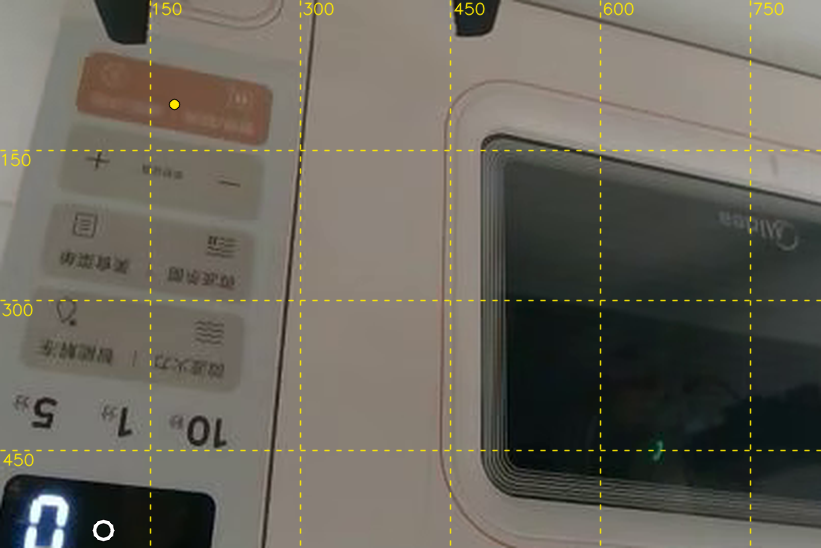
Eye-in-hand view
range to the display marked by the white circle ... 19.9 centimeters
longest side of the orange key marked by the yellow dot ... 5.8 centimeters
